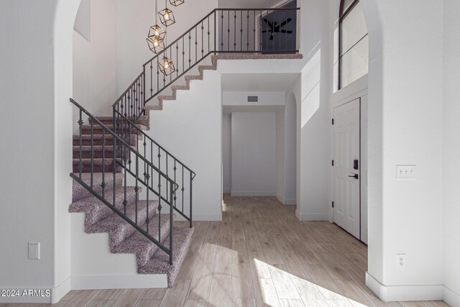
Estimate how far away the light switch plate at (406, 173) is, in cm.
248.6
